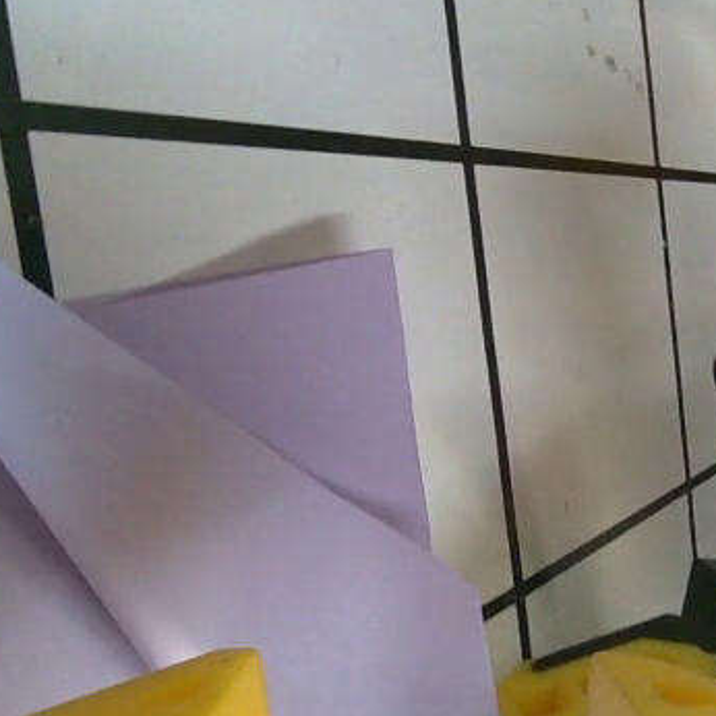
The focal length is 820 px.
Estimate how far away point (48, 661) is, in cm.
10.8
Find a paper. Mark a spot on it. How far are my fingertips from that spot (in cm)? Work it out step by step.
Where the fingertips would meet: at (424, 691), depth ≈ 9.4 cm
Paper: at (197, 532), depth ≈ 12.2 cm
Forward = object depth - fingertip depth = 12.2 - 9.4 = 2.8 cm
Right of the fingertips ≈ -3.4 cm
Down from the fingertips ≈ -1.3 cm
Distance = sqrt(forward^2 + right^2 + down^2) = sqrt(2.8^2 + (-3.4)^2 + (-1.3)^2) = 4.6 cm
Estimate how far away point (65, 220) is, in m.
0.111
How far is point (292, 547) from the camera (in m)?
0.133
